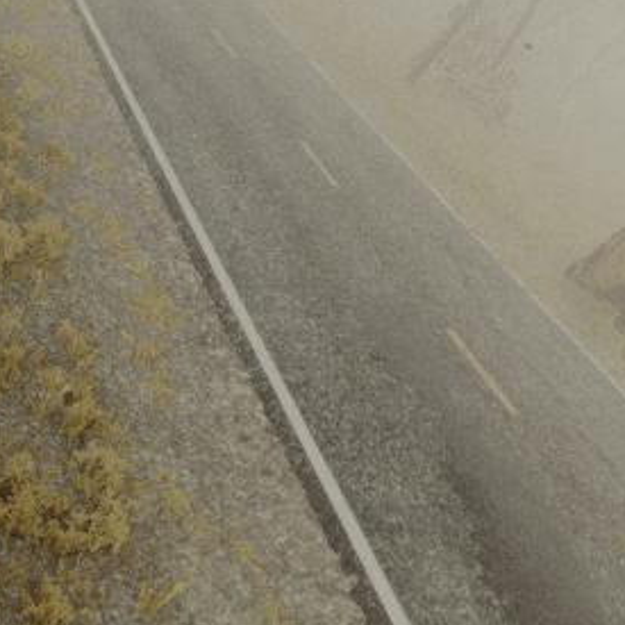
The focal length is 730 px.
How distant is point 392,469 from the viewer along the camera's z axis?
8045 mm

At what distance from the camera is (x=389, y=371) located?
9413 mm

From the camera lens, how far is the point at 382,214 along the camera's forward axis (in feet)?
43.6

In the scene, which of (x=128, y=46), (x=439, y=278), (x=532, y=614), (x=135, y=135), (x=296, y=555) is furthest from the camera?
(x=128, y=46)

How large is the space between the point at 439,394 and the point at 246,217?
353 centimetres

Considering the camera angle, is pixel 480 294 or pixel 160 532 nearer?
pixel 160 532

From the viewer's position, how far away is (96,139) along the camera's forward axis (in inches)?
405

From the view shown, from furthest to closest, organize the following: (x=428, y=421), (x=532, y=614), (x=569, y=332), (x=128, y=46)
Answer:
(x=569, y=332) > (x=128, y=46) > (x=428, y=421) > (x=532, y=614)

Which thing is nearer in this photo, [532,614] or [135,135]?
[532,614]

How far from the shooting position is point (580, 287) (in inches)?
643

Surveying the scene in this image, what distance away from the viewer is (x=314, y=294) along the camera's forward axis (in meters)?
9.88

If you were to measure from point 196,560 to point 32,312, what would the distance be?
9.34 ft

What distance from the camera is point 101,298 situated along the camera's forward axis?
25.2 ft

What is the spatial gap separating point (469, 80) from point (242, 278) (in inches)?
672

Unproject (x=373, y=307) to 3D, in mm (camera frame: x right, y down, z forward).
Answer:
(744, -113, 10422)

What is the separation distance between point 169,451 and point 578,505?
511cm

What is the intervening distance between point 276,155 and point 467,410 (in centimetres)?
559

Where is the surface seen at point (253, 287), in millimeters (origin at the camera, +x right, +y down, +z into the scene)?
(-799, -346, 9260)

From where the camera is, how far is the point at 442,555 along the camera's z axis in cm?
750

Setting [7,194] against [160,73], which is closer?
[7,194]

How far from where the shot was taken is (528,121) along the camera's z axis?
2766 centimetres

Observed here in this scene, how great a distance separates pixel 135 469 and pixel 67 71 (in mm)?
7987

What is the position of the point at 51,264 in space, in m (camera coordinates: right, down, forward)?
(-2.90, -0.53, 7.63)
